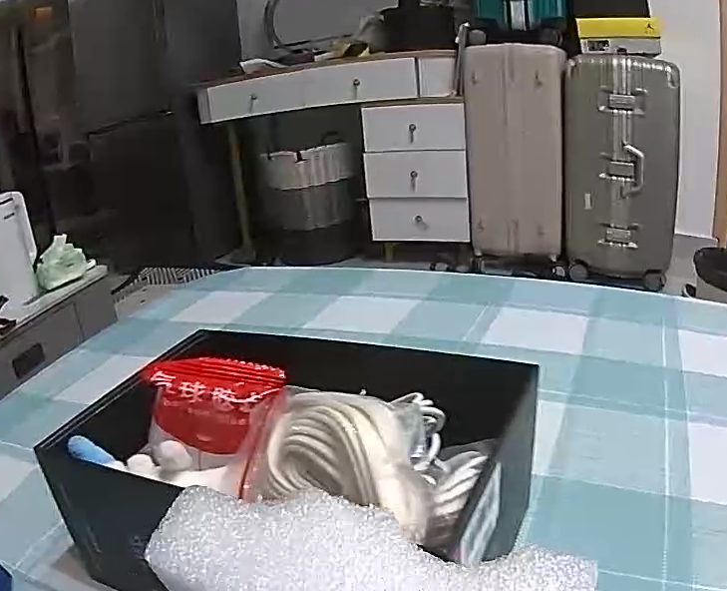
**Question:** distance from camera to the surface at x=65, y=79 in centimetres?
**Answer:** The camera is 245.3 cm from the surface at x=65, y=79.

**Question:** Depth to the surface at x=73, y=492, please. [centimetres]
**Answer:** Maybe 21.8 cm.

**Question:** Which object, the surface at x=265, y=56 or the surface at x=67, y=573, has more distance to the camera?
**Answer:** The surface at x=265, y=56 is more distant.

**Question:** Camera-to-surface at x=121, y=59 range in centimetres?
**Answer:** It's 222.8 cm away.

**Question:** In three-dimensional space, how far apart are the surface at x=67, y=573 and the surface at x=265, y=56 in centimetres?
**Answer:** About 256.6 cm, straight-line.

